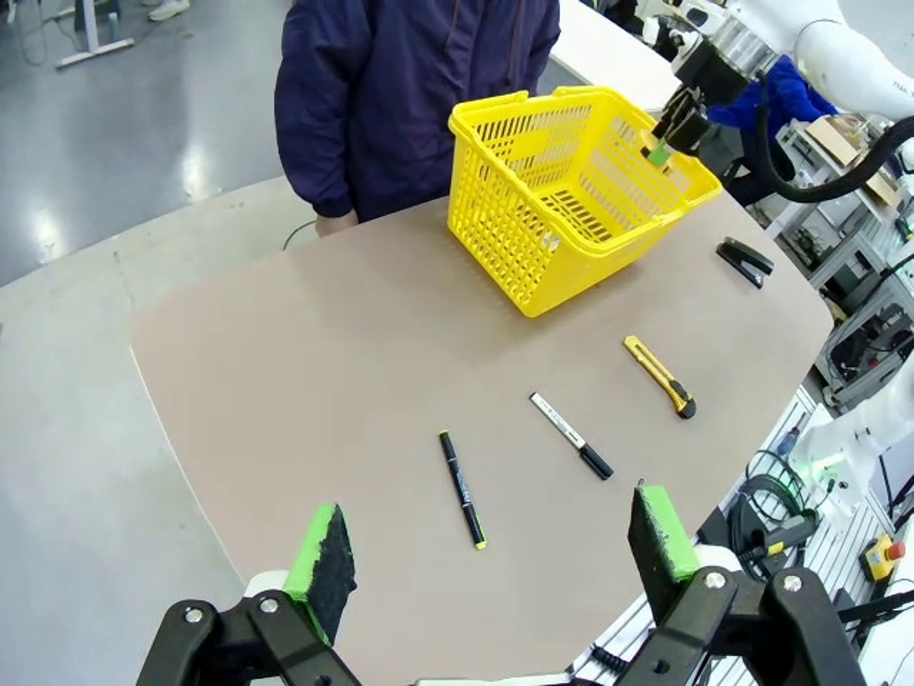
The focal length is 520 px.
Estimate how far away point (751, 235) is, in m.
0.992
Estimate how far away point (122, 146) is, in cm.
180.5
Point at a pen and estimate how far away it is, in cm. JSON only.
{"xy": [586, 450], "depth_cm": 59.6}
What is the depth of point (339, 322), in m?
0.607
